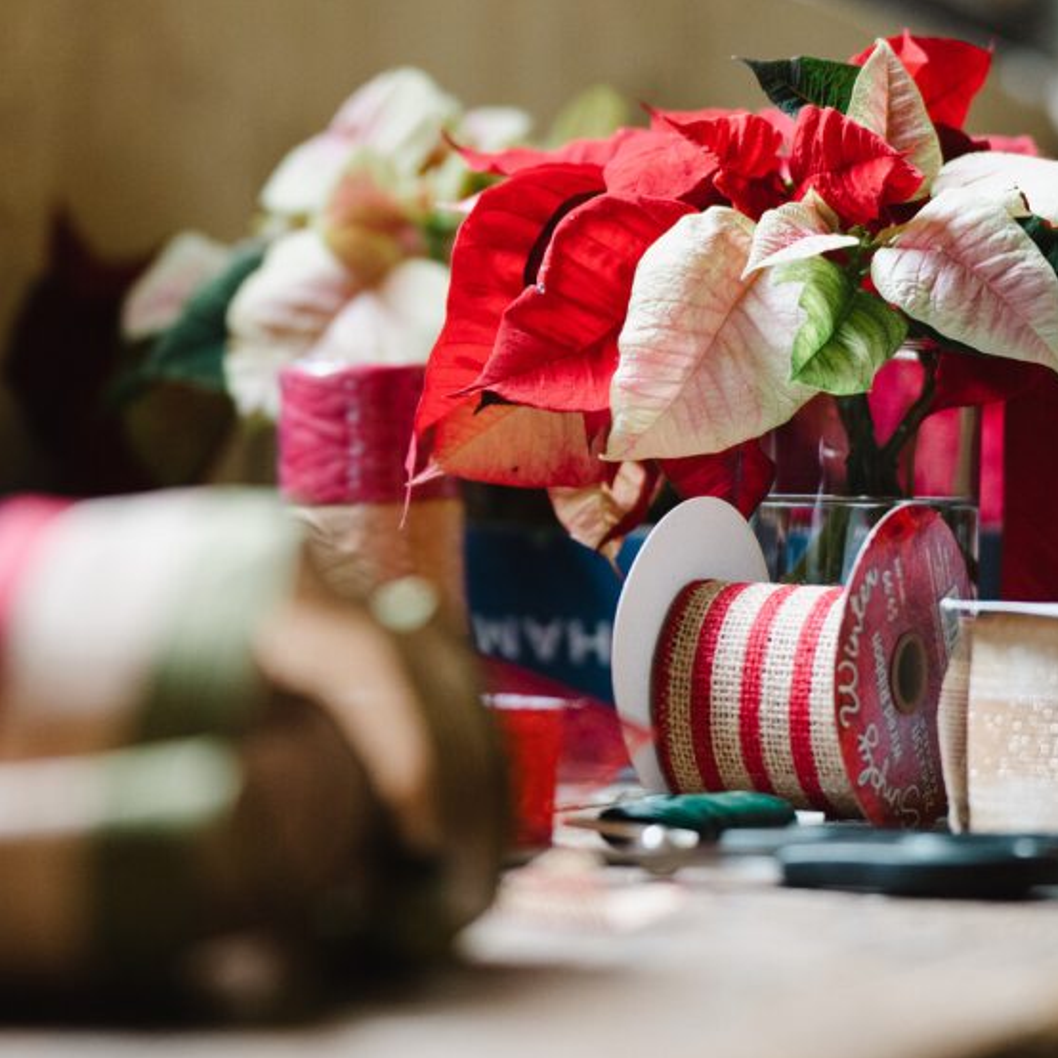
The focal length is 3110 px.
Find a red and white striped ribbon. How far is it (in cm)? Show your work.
Location: (753, 694)
Edges: (724, 583), (789, 801)
Apparent size = √((789 − 724)² + (801 − 583)²) = 227 px
Physical size ≈ 7.0 cm
Depth = focal length × physical size ÷ apparent size = 3110 × 7.0 ÷ 227 = 95.9 cm
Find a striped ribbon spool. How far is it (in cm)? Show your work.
Location: (799, 669)
Edges: (619, 654), (940, 684)
Apparent size = √((940 − 619)² + (684 − 654)²) = 322 px
Physical size ≈ 9.9 cm
Depth = focal length × physical size ÷ apparent size = 3110 × 9.9 ÷ 322 = 95.6 cm
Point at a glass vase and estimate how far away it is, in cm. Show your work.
Location: (867, 472)
Edges: (761, 547), (974, 407)
Apparent size = √((974 − 761)² + (547 − 407)²) = 255 px
Physical size ≈ 8.3 cm
Depth = focal length × physical size ÷ apparent size = 3110 × 8.3 ÷ 255 = 101.2 cm
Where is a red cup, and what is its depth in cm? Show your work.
Location: (531, 762)
Edges: (528, 694), (533, 846)
Apparent size = √((533 − 528)² + (846 − 694)²) = 152 px
Physical size ≈ 4.4 cm
Depth = focal length × physical size ÷ apparent size = 3110 × 4.4 ÷ 152 = 90.0 cm
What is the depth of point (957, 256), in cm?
93.3
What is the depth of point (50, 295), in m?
1.344
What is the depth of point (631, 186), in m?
0.989
